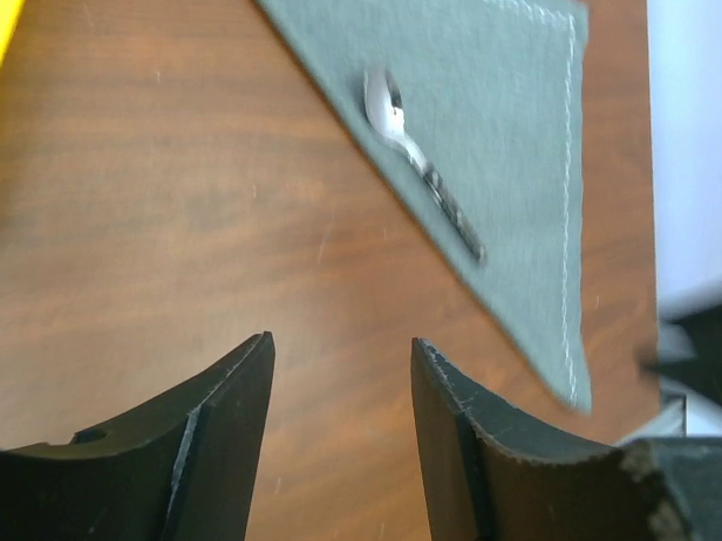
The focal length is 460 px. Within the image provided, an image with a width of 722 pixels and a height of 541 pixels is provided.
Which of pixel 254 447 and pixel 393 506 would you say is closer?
pixel 254 447

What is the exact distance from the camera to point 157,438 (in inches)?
2.77

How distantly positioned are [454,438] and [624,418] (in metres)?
0.67

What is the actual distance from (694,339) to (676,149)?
0.54 meters

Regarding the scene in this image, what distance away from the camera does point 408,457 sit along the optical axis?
0.42 metres

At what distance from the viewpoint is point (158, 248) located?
30.1cm

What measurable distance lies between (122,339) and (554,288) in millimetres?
440

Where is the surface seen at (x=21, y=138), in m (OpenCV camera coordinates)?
(-0.193, -0.075, 0.260)

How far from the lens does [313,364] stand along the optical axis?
36.4 centimetres

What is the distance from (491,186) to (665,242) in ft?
1.25

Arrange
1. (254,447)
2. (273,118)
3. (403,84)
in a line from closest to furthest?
1. (254,447)
2. (273,118)
3. (403,84)

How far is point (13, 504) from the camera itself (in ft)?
0.14

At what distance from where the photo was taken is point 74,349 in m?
0.28

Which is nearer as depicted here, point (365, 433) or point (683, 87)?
point (365, 433)

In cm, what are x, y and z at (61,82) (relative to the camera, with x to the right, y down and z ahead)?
(-17.6, -11.1, 26.8)

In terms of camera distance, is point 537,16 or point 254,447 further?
point 537,16

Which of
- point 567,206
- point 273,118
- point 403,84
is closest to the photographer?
point 273,118

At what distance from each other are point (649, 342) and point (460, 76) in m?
0.48

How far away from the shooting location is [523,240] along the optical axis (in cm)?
48.6

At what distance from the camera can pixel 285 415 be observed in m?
0.35

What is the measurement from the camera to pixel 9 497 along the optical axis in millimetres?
41

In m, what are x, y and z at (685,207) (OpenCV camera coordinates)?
(0.471, -0.091, 0.652)

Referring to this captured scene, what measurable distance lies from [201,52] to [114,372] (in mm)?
219
